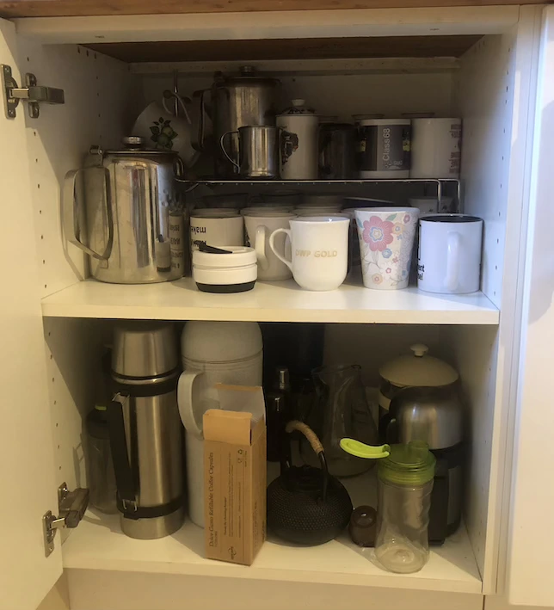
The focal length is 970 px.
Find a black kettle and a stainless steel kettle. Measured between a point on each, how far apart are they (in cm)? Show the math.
Black kettle: at (307, 499), depth ~ 129.5 cm
Stainless steel kettle: at (126, 214), depth ~ 130.4 cm
Gap across the image ~ 45.4 cm
Depth gap = 130.4 - 129.5 = 0.9 cm
Distance = sqrt(gap across the image**2 + depth gap**2) = sqrt(45.4**2 + 0.9**2) = 45.4 cm
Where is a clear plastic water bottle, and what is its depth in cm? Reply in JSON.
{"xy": [401, 502], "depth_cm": 128.0}
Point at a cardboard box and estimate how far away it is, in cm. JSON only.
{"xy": [235, 475], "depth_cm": 123.4}
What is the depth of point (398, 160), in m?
1.385
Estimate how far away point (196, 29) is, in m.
1.135
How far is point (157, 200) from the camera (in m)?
1.316
